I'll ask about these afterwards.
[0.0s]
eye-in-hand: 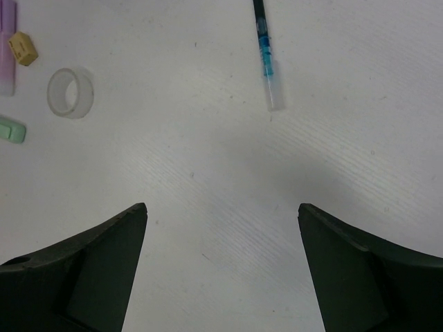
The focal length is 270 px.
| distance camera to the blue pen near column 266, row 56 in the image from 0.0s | 10 inches |
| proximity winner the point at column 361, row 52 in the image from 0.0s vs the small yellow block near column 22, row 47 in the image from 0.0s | The point at column 361, row 52 in the image from 0.0s |
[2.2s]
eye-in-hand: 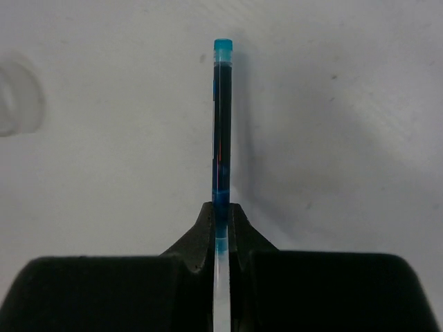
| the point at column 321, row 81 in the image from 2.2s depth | 6 inches |
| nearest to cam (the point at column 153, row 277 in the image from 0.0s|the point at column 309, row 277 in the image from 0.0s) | The point at column 309, row 277 in the image from 0.0s |
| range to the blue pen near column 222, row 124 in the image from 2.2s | 5 inches |
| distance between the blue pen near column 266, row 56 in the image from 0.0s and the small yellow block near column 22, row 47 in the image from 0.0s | 11 inches |
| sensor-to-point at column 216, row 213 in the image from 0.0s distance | 10 inches |
